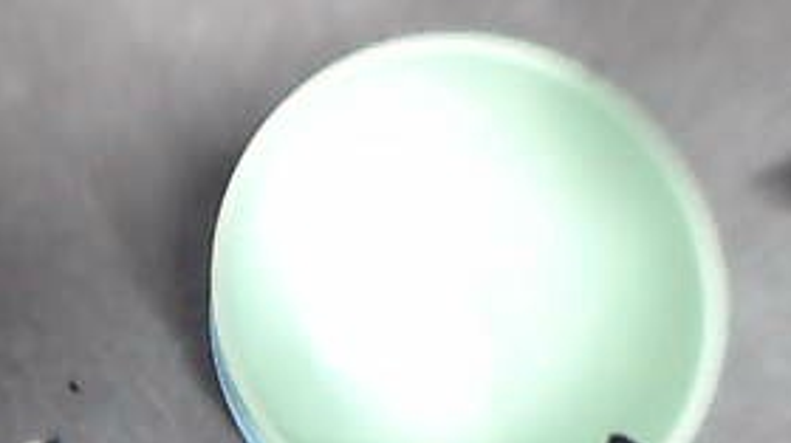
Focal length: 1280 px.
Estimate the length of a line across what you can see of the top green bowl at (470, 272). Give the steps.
True size ~ 14.3 cm
Opposite edges: (213, 297), (724, 297)
Size in the image = 724 - 213 = 511 px
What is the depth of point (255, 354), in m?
0.367
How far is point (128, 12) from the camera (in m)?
0.451
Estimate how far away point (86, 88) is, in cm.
43.6
